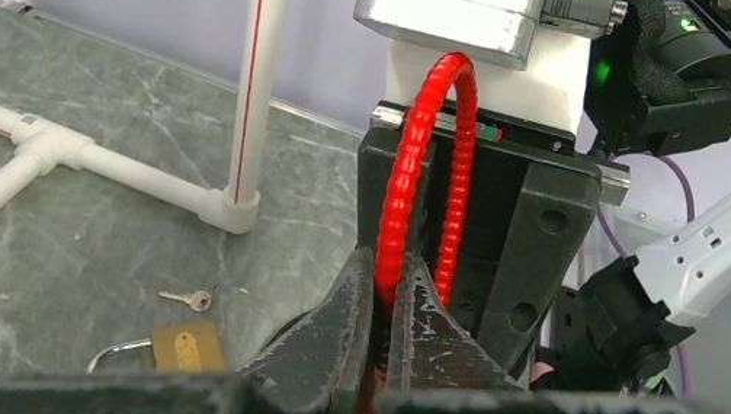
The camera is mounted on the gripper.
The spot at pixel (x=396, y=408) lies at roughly 3.4cm from the camera.
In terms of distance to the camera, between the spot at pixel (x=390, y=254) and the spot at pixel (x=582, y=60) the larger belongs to the spot at pixel (x=582, y=60).
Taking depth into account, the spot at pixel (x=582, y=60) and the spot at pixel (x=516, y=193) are 4.2cm apart.
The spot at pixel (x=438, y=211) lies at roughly 19.6cm from the camera.
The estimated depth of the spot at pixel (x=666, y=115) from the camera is 24.7cm.
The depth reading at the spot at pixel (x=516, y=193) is 18.3cm.
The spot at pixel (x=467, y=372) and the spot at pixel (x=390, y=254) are 4.2cm apart.
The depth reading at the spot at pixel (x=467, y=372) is 8.0cm.
